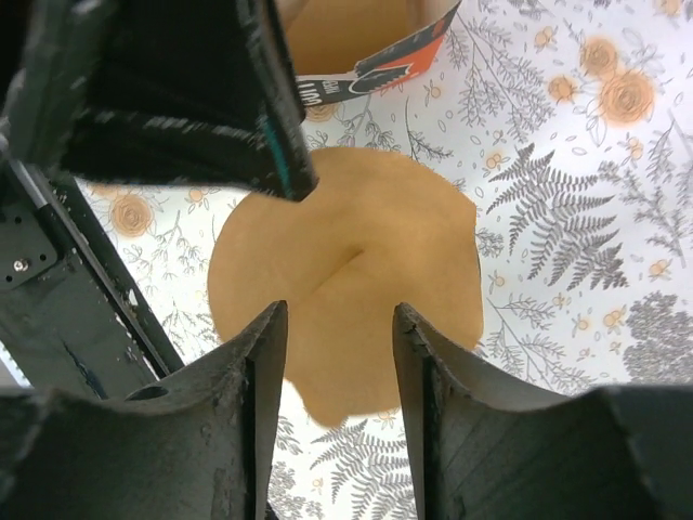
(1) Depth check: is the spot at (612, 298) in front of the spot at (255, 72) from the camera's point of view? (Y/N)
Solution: N.
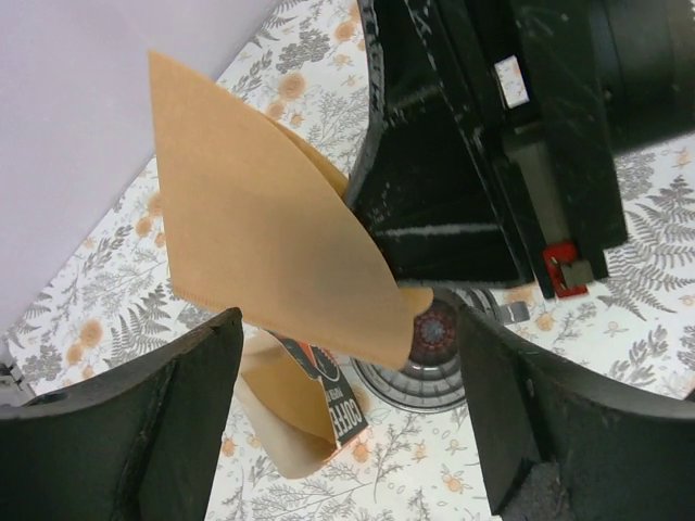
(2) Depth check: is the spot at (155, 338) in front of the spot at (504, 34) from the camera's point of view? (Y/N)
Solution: N.
